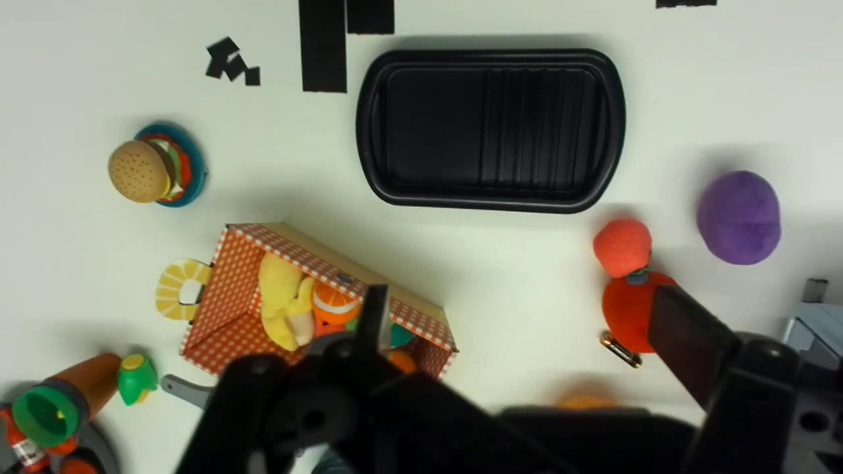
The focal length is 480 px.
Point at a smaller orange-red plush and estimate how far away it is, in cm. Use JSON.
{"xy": [622, 241], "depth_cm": 46.4}
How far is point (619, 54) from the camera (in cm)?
44.9
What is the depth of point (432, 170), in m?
0.52
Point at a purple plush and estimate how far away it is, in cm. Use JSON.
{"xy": [739, 218], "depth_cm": 39.9}
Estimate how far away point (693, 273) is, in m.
0.51
